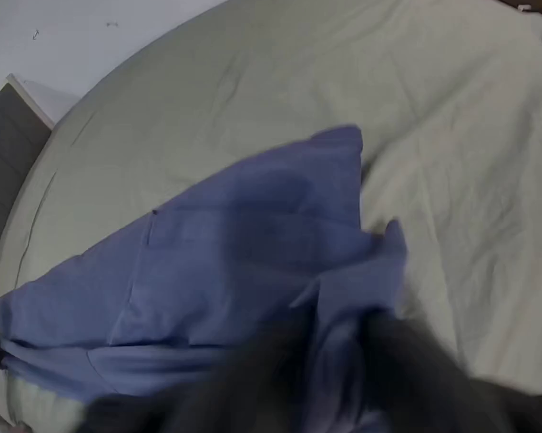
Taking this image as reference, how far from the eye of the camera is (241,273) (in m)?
0.169

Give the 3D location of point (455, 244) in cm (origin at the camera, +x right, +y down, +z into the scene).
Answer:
(10.5, 1.8, 13.1)

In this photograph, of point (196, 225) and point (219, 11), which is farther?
point (219, 11)

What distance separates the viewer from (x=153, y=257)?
20.8 cm

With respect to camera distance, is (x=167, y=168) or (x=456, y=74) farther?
(x=167, y=168)

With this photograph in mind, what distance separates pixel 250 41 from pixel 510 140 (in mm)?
412

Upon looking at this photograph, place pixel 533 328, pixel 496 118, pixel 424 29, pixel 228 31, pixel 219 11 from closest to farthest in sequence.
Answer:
pixel 533 328
pixel 496 118
pixel 424 29
pixel 228 31
pixel 219 11

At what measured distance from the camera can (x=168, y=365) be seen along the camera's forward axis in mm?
157

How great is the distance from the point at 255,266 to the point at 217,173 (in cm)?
10.0

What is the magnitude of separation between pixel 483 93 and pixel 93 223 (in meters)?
0.449

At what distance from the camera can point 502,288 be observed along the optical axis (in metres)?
0.107

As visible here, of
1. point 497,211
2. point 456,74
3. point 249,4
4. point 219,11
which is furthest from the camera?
point 219,11

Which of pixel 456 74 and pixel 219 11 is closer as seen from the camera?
pixel 456 74

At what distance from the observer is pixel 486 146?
0.147 meters

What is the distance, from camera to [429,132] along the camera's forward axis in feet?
0.566

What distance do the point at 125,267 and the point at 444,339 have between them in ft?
0.798

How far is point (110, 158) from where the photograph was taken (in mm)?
380

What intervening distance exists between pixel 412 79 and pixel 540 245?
0.604 ft

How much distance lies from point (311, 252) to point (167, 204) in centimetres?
14.7

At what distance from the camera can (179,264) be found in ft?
0.633

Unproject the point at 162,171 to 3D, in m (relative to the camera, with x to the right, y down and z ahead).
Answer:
(-0.121, -0.047, 0.286)

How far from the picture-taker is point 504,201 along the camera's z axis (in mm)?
126

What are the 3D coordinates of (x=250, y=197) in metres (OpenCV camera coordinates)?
(-0.015, -0.013, 0.196)
